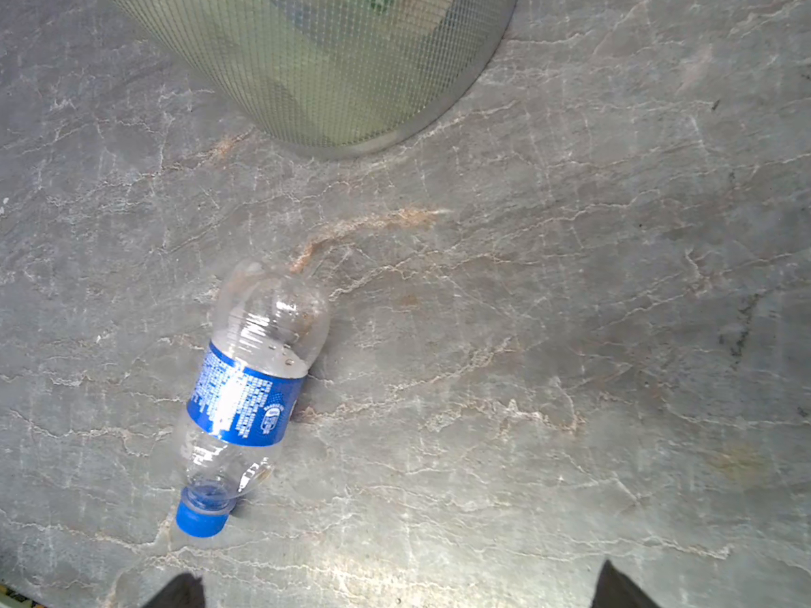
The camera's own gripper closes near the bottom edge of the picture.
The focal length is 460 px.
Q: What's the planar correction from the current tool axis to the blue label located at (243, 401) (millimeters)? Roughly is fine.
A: 81 to the left and 52 down
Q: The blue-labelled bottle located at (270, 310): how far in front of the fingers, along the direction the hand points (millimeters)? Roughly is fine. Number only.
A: 167
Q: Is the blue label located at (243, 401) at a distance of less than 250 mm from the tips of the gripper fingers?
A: Yes.
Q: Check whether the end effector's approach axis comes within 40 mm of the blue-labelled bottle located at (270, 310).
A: No.
